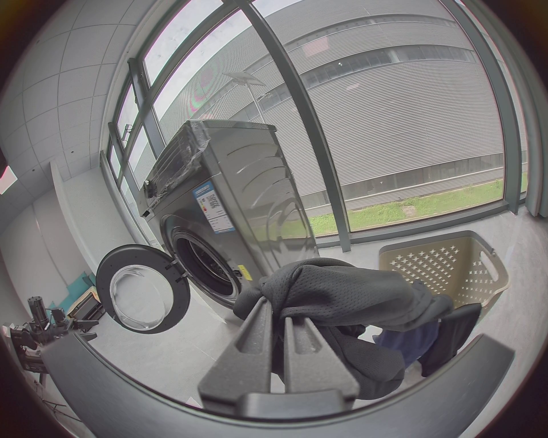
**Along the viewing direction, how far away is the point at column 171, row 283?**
Roughly 553 mm.

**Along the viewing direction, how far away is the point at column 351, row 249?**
Roughly 942 mm.

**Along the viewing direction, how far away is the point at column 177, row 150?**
Roughly 251 mm.

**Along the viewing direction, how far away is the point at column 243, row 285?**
Roughly 420 mm.

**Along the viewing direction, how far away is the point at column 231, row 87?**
Roughly 819 mm.

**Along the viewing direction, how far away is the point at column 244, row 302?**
Roughly 98 mm.

